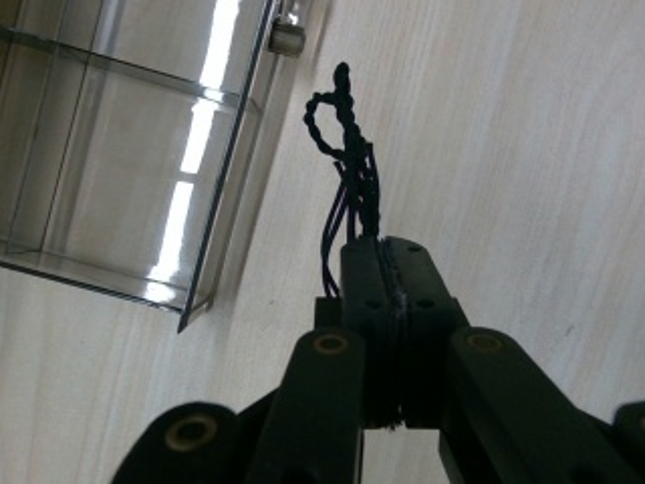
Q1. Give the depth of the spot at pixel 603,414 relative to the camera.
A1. Approx. 16.4 cm.

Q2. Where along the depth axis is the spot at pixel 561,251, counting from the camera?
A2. Approx. 16.1 cm.

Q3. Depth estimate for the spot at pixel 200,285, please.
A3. Approx. 16.8 cm.

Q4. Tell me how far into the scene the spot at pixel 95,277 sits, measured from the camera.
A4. Approx. 17.1 cm.

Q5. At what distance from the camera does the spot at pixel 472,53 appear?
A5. Approx. 15.8 cm.

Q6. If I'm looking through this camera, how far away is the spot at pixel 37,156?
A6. Approx. 16.9 cm.

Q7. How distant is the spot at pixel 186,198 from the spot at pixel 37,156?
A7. Approx. 5.8 cm.

